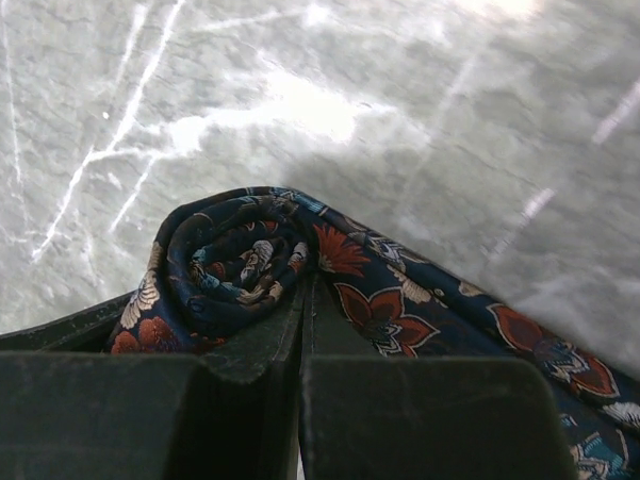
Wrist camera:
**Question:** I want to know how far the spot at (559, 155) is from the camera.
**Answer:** About 4.1 inches

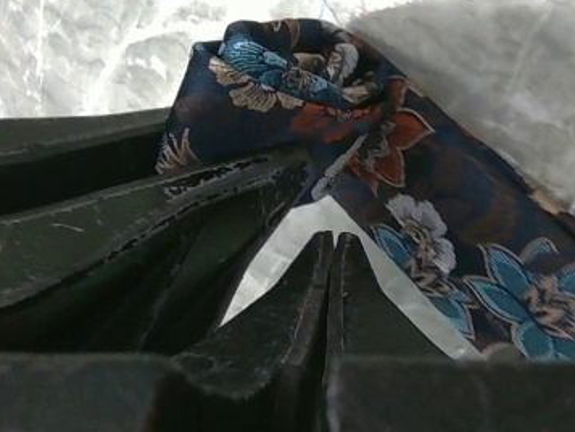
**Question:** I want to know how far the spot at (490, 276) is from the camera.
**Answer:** About 6.1 inches

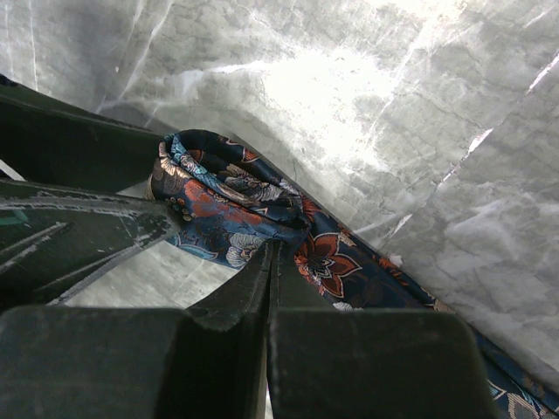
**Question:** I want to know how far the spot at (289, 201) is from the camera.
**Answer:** About 5.7 inches

